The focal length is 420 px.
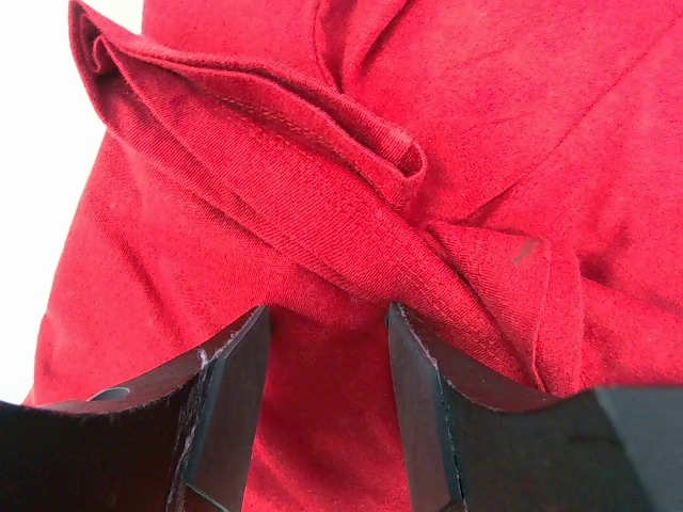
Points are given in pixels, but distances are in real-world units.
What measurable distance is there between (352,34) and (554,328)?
4.54 inches

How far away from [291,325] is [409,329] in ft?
0.174

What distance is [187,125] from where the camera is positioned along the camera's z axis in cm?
14.0

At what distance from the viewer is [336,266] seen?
138mm

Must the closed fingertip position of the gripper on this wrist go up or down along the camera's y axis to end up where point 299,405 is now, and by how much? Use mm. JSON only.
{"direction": "down", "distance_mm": 36}

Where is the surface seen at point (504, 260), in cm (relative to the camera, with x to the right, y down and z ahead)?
(5.2, 0.1, 13.6)

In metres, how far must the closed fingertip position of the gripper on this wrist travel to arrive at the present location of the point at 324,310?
0.002

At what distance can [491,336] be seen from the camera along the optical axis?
5.45 inches

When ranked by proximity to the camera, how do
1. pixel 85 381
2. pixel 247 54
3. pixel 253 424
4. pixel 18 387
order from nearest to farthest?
pixel 253 424 < pixel 247 54 < pixel 85 381 < pixel 18 387

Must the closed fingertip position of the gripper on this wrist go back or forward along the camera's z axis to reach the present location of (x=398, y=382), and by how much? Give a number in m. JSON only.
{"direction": "back", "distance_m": 0.028}

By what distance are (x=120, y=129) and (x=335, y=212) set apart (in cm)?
8.2

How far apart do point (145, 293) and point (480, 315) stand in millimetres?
121

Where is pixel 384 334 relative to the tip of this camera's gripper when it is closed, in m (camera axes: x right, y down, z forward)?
(0.020, 0.008, 0.004)

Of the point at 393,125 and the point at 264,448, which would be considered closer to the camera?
the point at 393,125

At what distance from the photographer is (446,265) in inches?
5.56

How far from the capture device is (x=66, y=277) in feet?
0.526

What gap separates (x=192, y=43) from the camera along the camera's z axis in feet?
0.477

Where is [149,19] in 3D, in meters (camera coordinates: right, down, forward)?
(-0.068, -0.084, 0.146)

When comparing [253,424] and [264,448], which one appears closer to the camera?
[253,424]

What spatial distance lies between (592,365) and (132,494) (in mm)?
136

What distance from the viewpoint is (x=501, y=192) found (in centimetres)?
14.2

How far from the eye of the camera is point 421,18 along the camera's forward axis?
0.138 metres

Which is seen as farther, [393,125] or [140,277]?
[140,277]

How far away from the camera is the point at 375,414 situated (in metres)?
0.158

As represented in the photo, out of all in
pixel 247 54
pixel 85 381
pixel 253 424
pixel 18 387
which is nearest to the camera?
pixel 253 424

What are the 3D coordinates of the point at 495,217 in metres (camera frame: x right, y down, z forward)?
(0.052, -0.014, 0.143)

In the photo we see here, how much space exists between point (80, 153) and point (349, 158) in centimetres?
11.3
